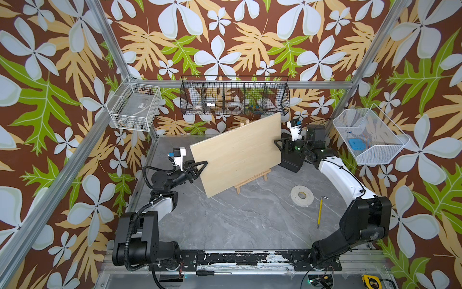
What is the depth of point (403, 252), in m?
0.678
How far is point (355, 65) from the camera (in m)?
0.894
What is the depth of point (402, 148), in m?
0.676
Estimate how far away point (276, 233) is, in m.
0.833
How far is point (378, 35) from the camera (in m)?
0.778
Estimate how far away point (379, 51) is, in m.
0.809
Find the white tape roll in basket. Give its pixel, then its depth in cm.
(234, 106), 100.0 cm
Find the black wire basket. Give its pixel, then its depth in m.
(224, 94), 0.986 m
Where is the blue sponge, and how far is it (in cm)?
(358, 144), 83.2 cm
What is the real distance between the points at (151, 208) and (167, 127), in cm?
79.9
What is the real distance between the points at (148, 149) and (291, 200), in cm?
95.8
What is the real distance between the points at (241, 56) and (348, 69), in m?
0.560
